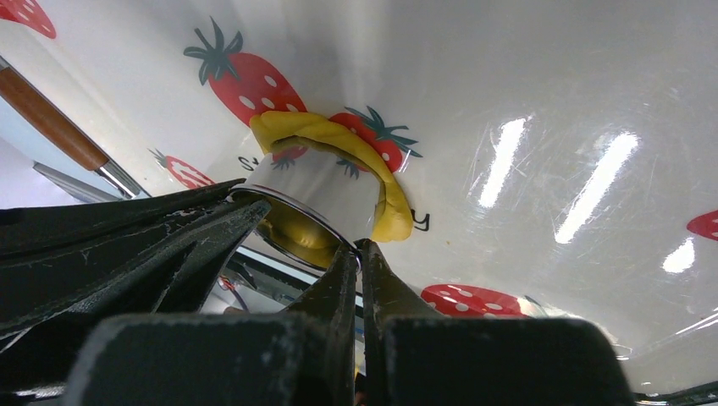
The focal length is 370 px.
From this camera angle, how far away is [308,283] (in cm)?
37.9

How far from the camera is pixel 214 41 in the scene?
125 millimetres

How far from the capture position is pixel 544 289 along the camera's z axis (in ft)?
0.529

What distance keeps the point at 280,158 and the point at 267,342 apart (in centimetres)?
11.0

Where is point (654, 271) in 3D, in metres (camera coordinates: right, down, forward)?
(0.096, 0.022, 0.118)

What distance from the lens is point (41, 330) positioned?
3.88 inches

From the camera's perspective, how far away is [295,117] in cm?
13.6

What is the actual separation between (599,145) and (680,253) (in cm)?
4.9

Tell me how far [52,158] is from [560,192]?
1.845 feet

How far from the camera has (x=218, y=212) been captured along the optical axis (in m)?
0.128

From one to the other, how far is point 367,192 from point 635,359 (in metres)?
0.157

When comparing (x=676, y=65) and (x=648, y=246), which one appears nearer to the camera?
(x=676, y=65)

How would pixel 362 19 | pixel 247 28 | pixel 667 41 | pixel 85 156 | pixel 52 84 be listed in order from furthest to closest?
pixel 85 156 > pixel 52 84 > pixel 247 28 > pixel 362 19 > pixel 667 41

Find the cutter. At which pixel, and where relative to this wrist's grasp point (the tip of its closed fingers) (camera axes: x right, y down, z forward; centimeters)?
[322,186], offset (-1.3, -2.3, -2.1)

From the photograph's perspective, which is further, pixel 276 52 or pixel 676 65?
pixel 276 52

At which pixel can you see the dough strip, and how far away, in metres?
(339, 139), 0.133 metres

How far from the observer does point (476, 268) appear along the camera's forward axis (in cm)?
17.5

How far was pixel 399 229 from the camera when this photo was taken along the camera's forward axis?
166 mm

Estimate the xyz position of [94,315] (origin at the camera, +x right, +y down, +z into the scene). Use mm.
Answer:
(-81, 33, 109)
